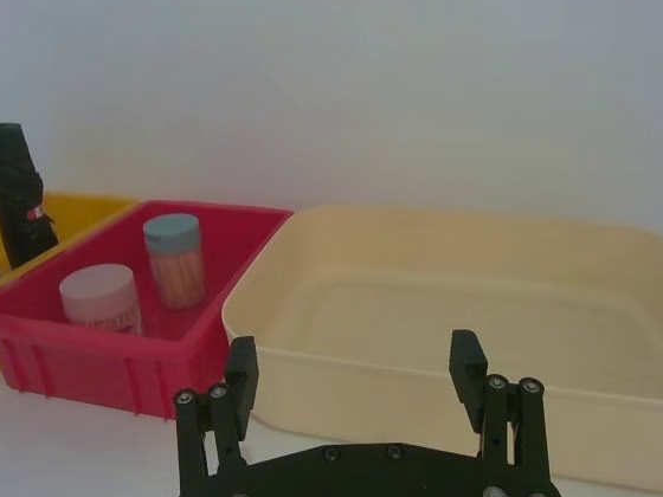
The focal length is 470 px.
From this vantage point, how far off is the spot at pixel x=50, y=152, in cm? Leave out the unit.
56.0
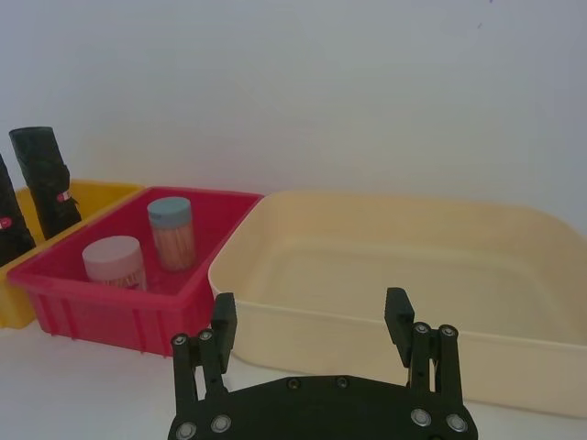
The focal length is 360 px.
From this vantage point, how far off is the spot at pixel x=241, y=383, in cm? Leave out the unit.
30.1
